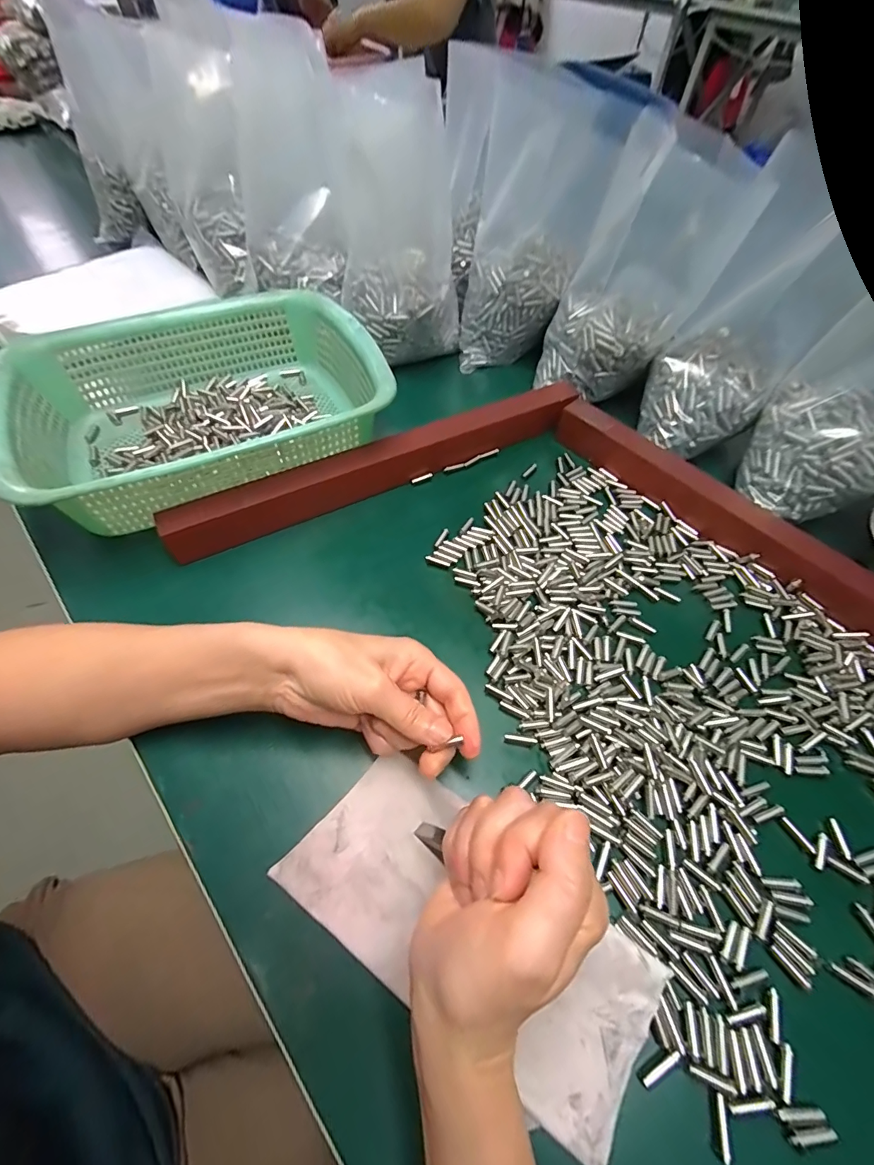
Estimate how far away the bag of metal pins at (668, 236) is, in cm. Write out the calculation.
Endpoints: (716, 132), (585, 397)
Physical span ~ 28.3 cm
Span in pixels = sqrt((716 - 585)**2 + (397 - 132)**2) = 296 px
Focal length ~ 440 px
Depth = focal length * physical span / span in pixels = 440 * 28.3 / 296 = 42.1 cm
